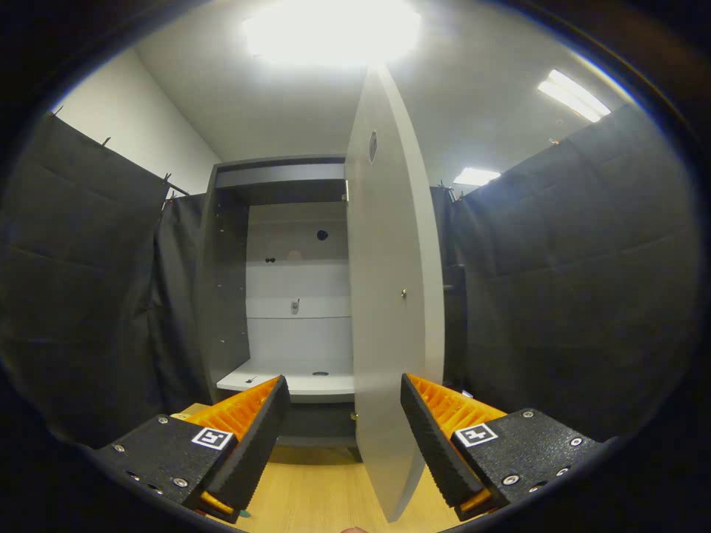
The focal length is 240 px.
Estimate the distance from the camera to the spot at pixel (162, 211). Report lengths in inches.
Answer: ~19.9 inches
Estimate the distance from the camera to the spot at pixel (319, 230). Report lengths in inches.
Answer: ~13.3 inches
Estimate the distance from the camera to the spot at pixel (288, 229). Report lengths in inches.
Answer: ~13.1 inches
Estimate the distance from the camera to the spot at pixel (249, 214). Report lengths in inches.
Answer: ~13.0 inches
